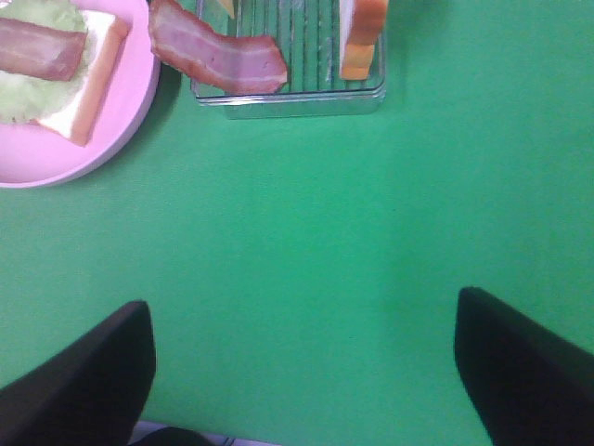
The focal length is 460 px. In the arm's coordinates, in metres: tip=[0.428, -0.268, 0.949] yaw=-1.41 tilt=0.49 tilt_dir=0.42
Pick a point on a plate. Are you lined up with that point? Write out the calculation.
Plate: pixel (38, 158)
Where the gripper would land: (329, 283)
Offset right in the picture ~ -0.236 m
Offset up in the picture ~ 0.096 m
Picture right, in the arm's axes = (cos(yaw), sin(yaw)) = (cos(-1.41), sin(-1.41)) = (0.160, -0.987)
Picture up, in the arm's axes = (-sin(yaw), cos(yaw)) = (0.987, 0.160)
Move = offset right * picture right + offset up * picture up = -0.236 * (0.160, -0.987) + 0.096 * (0.987, 0.160) = (0.057, 0.248) m
New position = tip + move = (0.428, -0.268) + (0.057, 0.248) = (0.485, -0.020) m
Distance to move = sqrt(0.057**2 + 0.248**2) = 0.254 m
Lined up (within 0.02 m)? 0.254 >= 0.02, so no
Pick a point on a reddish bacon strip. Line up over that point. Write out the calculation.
Reddish bacon strip: pixel (242, 65)
Where the gripper would land: (329, 283)
Offset right in the picture ~ -0.064 m
Offset up in the picture ~ 0.160 m
Picture right, in the arm's axes = (cos(yaw), sin(yaw)) = (cos(-1.41), sin(-1.41)) = (0.160, -0.987)
Picture up, in the arm's axes = (-sin(yaw), cos(yaw)) = (0.987, 0.160)
Move = offset right * picture right + offset up * picture up = -0.064 * (0.160, -0.987) + 0.160 * (0.987, 0.160) = (0.148, 0.089) m
New position = tip + move = (0.428, -0.268) + (0.148, 0.089) = (0.576, -0.179) m
Distance to move = sqrt(0.148**2 + 0.089**2) = 0.173 m
Lined up already (within 0.02 m)? 0.173 >= 0.02, so no
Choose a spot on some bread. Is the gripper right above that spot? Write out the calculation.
Bread: pixel (362, 16)
Where the gripper would land: (329, 283)
Offset right in the picture ~ 0.022 m
Offset up in the picture ~ 0.147 m
Picture right, in the arm's axes = (cos(yaw), sin(yaw)) = (cos(-1.41), sin(-1.41)) = (0.160, -0.987)
Picture up, in the arm's axes = (-sin(yaw), cos(yaw)) = (0.987, 0.160)
Move = offset right * picture right + offset up * picture up = 0.022 * (0.160, -0.987) + 0.147 * (0.987, 0.160) = (0.149, 0.002) m
New position = tip + move = (0.428, -0.268) + (0.149, 0.002) = (0.577, -0.266) m
Distance to move = sqrt(0.149**2 + 0.002**2) = 0.149 m
Lined up (within 0.02 m)? 0.149 >= 0.02, so no
